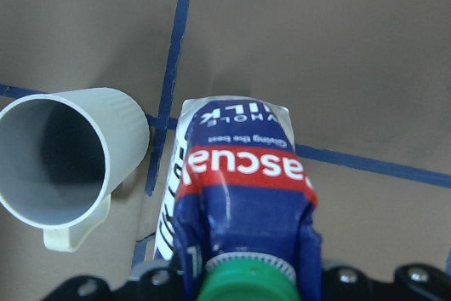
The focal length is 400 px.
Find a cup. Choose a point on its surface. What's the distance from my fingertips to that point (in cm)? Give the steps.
Where the fingertips would meet: at (228, 241), depth ≈ 16.0 cm
Cup: at (62, 149), depth ≈ 31.8 cm
Forward = object depth − fingertip depth = 31.8 − 16.0 = 15.8 cm
Right of the fingertips ≈ -12.2 cm
Down from the fingertips ≈ -1.7 cm
Total distance = √(forward² + right² + down²) = √(15.8² + (-12.2)² + (-1.7)²) = 20.0 cm
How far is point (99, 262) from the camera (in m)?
0.35
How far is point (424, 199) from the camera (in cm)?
29.9
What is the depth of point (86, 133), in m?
0.33
